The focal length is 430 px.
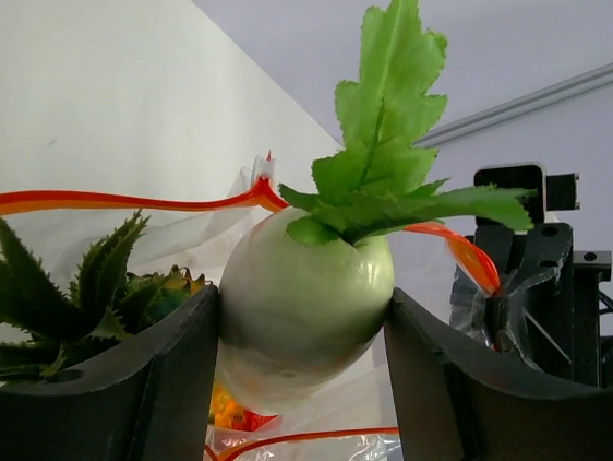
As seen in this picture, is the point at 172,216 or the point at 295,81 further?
the point at 295,81

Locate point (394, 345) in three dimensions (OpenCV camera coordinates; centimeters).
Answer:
(2.7, 3.6, 13.1)

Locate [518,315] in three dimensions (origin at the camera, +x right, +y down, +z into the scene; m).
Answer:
(0.081, 0.032, 0.160)

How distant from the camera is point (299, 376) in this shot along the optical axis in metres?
0.129

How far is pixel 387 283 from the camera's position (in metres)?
0.126

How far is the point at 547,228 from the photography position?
233mm

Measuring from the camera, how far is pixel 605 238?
0.743 metres

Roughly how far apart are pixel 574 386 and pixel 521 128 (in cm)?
93.0

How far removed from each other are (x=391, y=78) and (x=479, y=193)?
0.033m

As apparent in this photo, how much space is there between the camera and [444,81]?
0.790m

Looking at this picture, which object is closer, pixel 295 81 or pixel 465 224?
pixel 295 81

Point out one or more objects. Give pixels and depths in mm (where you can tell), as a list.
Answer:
- pale white-green toy turnip (298, 307): 115 mm
- zipper (103, 201)

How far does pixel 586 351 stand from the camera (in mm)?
196

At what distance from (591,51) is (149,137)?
773mm

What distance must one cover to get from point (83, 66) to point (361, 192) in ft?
1.321

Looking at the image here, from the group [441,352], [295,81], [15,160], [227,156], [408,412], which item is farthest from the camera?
[295,81]

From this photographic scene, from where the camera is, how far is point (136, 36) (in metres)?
0.480

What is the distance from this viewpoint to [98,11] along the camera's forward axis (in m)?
0.440
